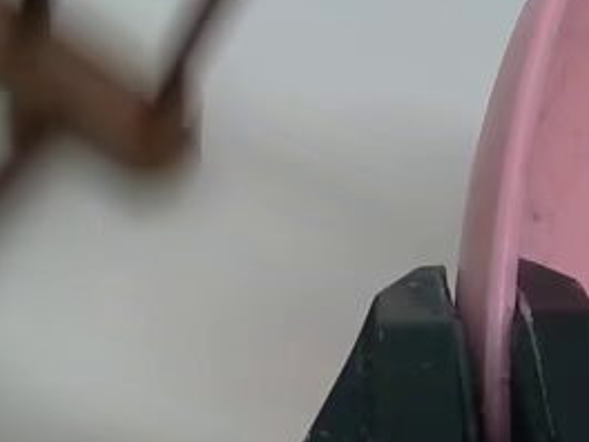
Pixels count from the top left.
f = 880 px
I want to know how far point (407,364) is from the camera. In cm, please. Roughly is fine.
7 cm
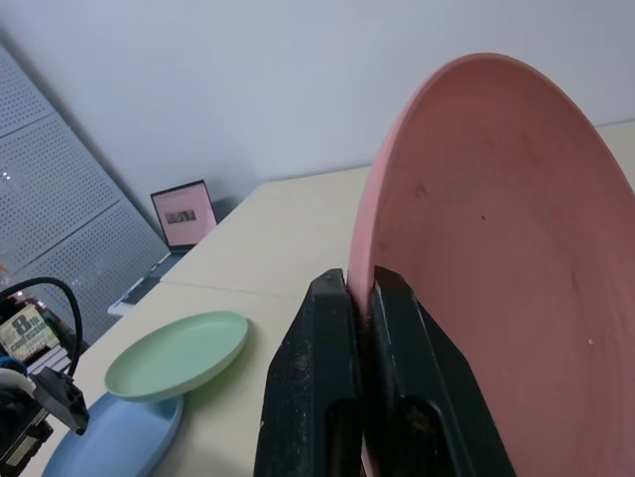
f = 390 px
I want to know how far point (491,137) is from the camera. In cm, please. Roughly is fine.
16 cm
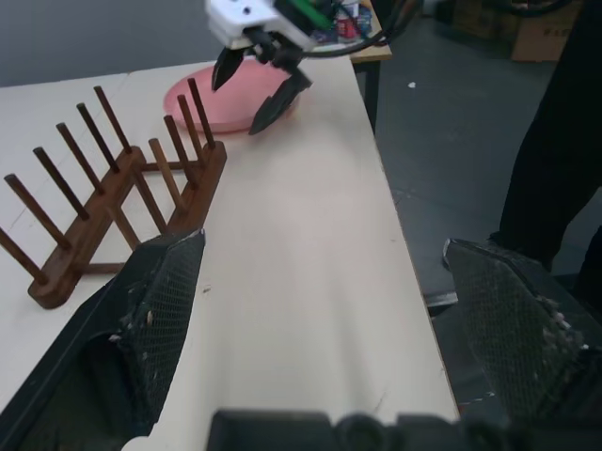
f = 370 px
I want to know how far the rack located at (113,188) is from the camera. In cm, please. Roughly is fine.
37 cm
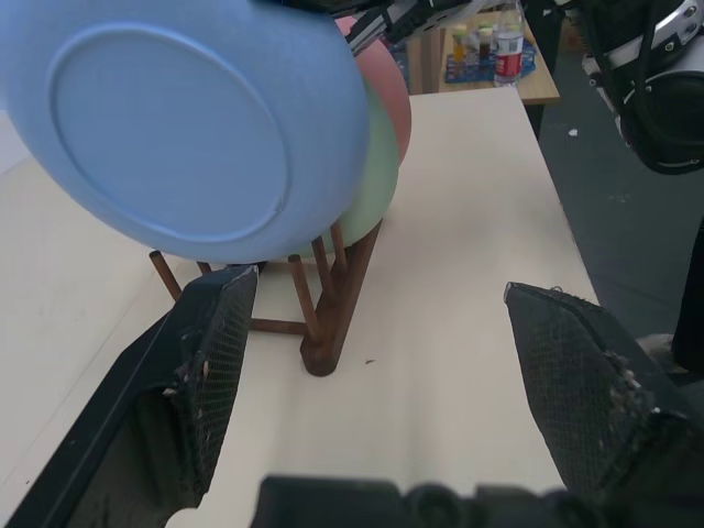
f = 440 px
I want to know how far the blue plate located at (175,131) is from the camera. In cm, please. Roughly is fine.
17 cm
